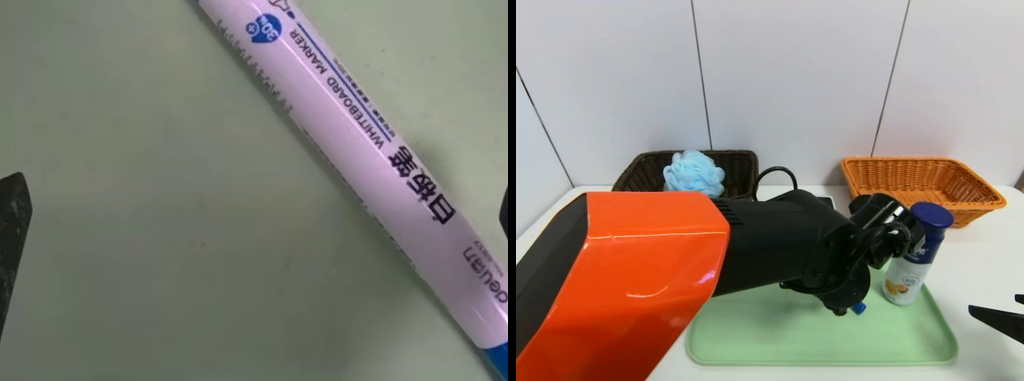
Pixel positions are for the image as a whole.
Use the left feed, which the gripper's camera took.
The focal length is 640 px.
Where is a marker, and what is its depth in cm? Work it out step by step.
Position in the image: (364, 142)
Endpoints: (385, 229), (439, 187)
Size in pixels = sqrt((439 - 385)^2 + (229 - 187)^2) = 68 px
Real size ≈ 1.5 cm
Distance = focal length * real size / size in pixels = 640 * 1.5 / 68 = 14.1 cm
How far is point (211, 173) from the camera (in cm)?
15.2
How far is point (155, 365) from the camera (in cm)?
15.2
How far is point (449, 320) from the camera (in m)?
0.152
